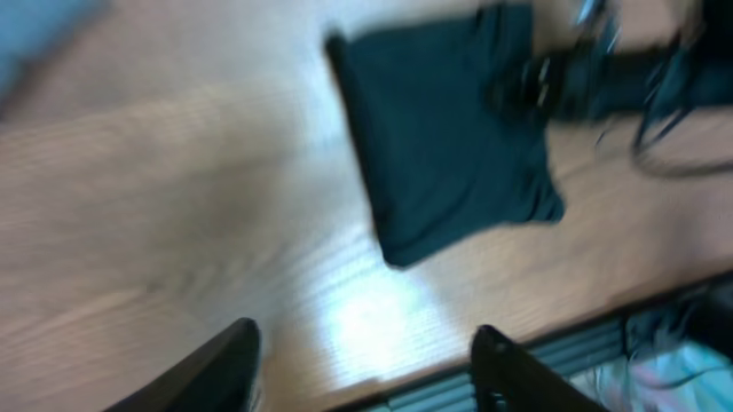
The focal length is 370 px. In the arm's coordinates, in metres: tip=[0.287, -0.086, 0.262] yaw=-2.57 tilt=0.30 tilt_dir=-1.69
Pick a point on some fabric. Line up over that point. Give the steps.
Fabric: pixel (454, 161)
Going straight down, the gripper lands at: (311, 178)
Error right in the picture ~ 0.143 m
Error up in the picture ~ 0.015 m
Picture right, in the arm's axes = (cos(yaw), sin(yaw)) = (cos(-2.57), sin(-2.57)) = (-0.841, -0.541)
Picture up, in the arm's axes = (-sin(yaw), cos(yaw)) = (0.541, -0.841)
Move = error right * picture right + error up * picture up = 0.143 * (-0.841, -0.541) + 0.015 * (0.541, -0.841) = (-0.112, -0.090) m
Target = tip + move = (0.287, -0.086) + (-0.112, -0.090) = (0.175, -0.176) m
Distance to move = sqrt((-0.112)**2 + (-0.090)**2) = 0.144 m
Lined up already (within 0.02 m)? 0.144 >= 0.02, so no
